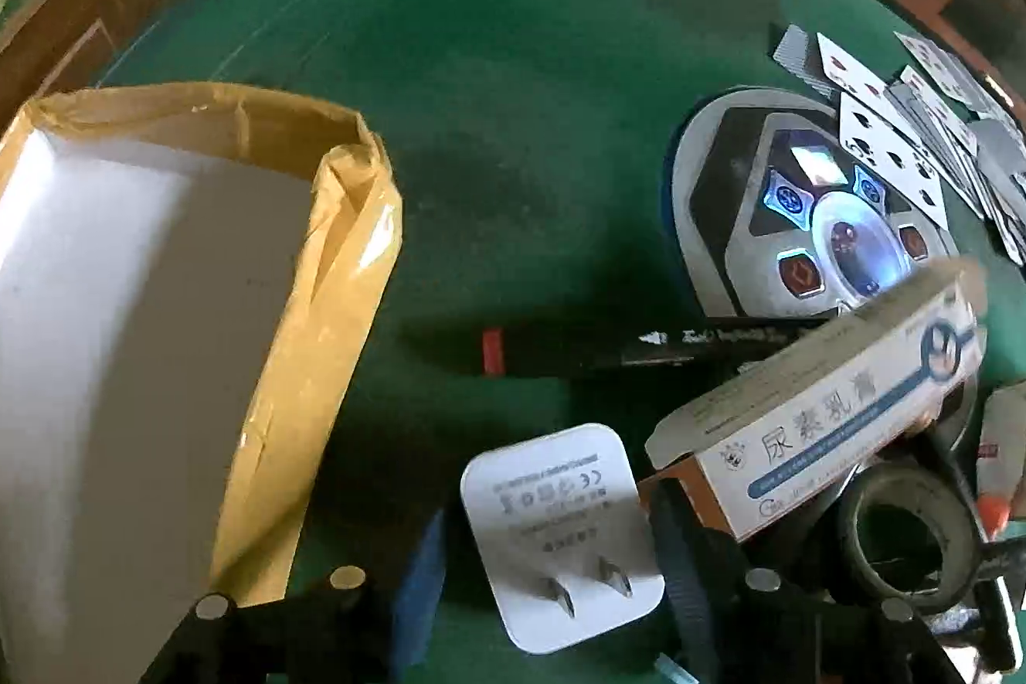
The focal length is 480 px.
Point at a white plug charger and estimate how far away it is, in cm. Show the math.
Location: (558, 529)
Opposite edges: (483, 564), (644, 511)
Span in pixels = sqrt((644 - 483)**2 + (564 - 511)**2) = 169 px
True span ~ 3.6 cm
Depth = focal length * true span / span in pixels = 480 * 3.6 / 169 = 10.2 cm
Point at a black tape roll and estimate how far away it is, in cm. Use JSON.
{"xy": [910, 537], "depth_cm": 12.7}
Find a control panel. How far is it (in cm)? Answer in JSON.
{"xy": [813, 220], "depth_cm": 17.3}
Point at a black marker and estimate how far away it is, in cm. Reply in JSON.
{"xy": [636, 348], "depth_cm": 13.1}
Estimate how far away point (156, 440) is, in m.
0.114
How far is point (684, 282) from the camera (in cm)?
15.6
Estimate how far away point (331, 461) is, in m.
0.127
